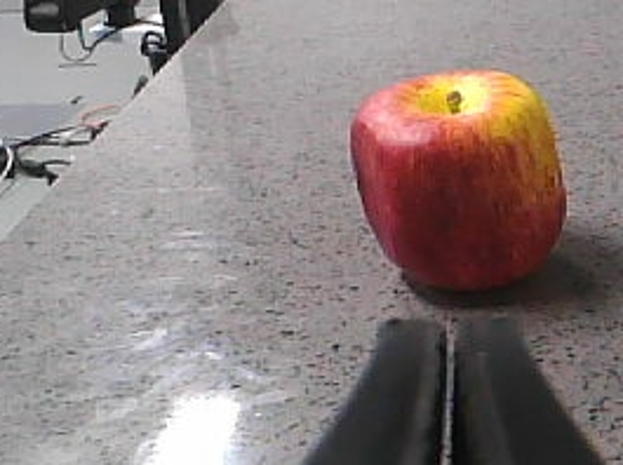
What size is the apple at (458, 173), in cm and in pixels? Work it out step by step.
Real size ≈ 7.5 cm
Opposite edges: (440, 74), (479, 289)
Apparent size = √((479 - 440)² + (289 - 74)²) = 219 px
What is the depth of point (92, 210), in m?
0.472
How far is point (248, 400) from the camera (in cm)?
33.5
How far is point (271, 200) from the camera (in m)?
0.471
